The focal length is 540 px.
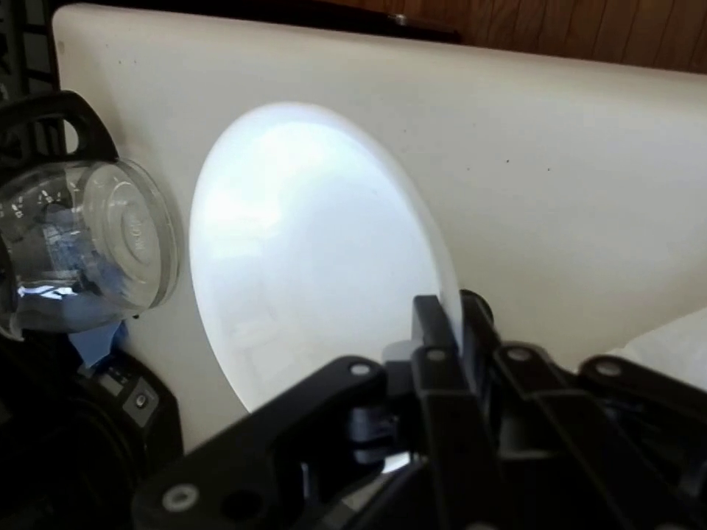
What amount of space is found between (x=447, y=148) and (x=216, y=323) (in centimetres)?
16.0

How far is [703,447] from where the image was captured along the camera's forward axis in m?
0.10

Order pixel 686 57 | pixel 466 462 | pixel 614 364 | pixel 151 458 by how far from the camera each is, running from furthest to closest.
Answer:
pixel 686 57, pixel 151 458, pixel 614 364, pixel 466 462

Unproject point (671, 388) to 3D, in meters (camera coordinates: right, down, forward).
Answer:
(0.066, 0.026, 0.113)

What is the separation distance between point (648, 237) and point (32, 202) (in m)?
0.44

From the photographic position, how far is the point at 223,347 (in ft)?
0.78

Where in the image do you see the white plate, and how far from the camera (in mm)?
(311, 242), 227 mm

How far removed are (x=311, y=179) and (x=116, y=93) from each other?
379 mm

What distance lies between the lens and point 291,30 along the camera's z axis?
368 mm

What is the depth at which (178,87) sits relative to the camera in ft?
1.46

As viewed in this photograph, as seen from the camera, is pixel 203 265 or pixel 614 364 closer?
pixel 614 364

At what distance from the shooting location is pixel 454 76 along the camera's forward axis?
29.2cm

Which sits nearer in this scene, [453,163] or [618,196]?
[618,196]

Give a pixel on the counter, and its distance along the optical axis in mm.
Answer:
(598, 172), 258 mm

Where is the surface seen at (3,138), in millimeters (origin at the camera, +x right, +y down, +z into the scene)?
(-288, -105, 442)

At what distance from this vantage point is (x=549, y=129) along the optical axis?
0.878ft

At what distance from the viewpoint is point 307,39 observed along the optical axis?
0.35 m

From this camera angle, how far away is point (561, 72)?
260mm
